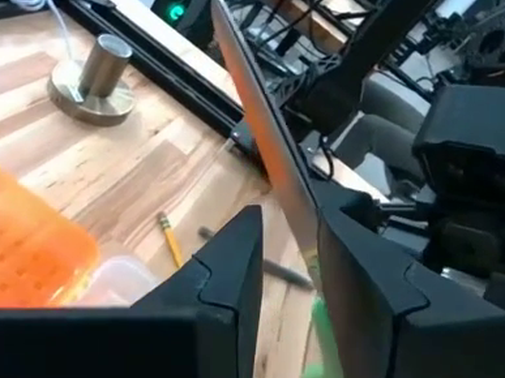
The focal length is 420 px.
**Suppose the planner mirrors the frame horizontally. Which side, left or right, holds the yellow marker at [163, 217]?
1) right
2) left**
1)

**In a 1x2 grid whose cells are indexed by increasing x, which cell contains the yellow marker at [163, 217], column 0 or column 1?
1) column 1
2) column 0**
2)

